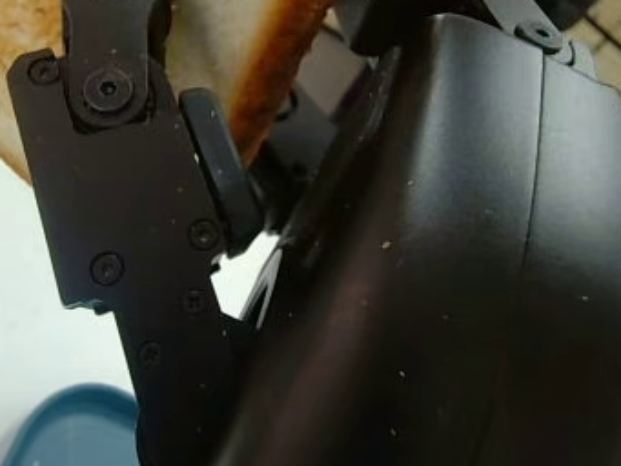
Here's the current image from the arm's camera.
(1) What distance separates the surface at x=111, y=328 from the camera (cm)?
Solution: 29.1 cm
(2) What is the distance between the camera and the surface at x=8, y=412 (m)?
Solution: 0.236 m
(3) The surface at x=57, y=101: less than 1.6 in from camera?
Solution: no
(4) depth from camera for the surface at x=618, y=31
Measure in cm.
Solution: 252.3 cm
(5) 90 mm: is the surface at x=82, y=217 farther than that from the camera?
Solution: no
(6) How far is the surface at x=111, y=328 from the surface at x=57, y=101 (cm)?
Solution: 24.1 cm
